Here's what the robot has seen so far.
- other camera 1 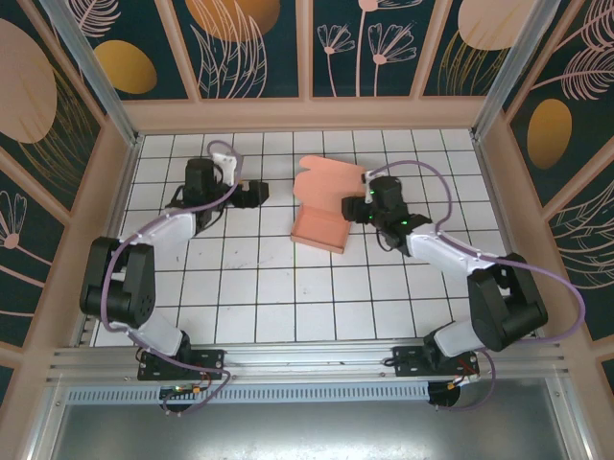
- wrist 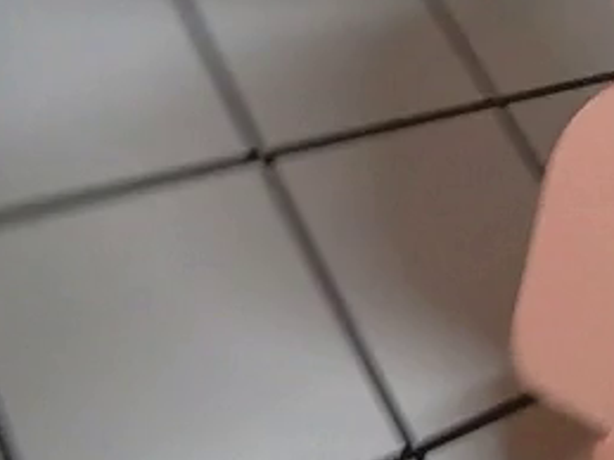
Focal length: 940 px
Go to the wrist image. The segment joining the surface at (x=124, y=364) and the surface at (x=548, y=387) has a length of 107 mm.
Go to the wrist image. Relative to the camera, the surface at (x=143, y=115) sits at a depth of 283 mm.
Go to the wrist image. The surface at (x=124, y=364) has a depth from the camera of 243 mm.
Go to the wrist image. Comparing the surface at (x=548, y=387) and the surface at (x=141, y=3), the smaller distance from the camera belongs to the surface at (x=548, y=387).
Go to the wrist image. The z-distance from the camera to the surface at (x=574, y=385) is 226 mm.
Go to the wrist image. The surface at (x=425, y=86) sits 332 mm from the camera.
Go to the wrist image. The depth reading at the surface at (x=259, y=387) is 253 mm.
